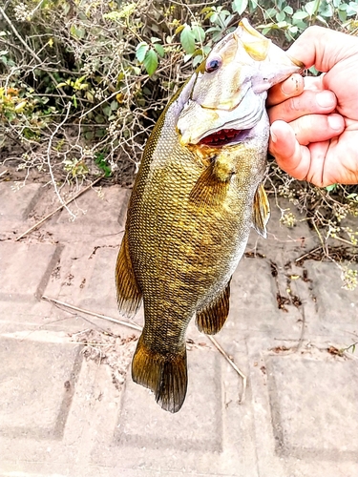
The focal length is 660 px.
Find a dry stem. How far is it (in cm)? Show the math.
Location: (58, 208)
Opposite edges: (15, 240), (103, 176)
Apparent span = √((103 - 15)² + (240 - 176)²) = 109 px
Real span ≈ 22.9 cm
Distance from the camera = focal length · real span / apparent span = 660 · 22.9 / 109 = 138.7 cm
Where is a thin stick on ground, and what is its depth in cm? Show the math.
Location: (139, 329)
Opposite edges: (44, 295), (246, 379)
Apparent span = √((246 - 44)² + (379 - 295)²) = 219 px
Real span ≈ 37.8 cm
Distance from the camera = focal length · real span / apparent span = 660 · 37.8 / 219 = 113.9 cm
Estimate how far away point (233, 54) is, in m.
0.724
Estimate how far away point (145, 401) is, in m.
1.026
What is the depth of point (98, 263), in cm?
124.7
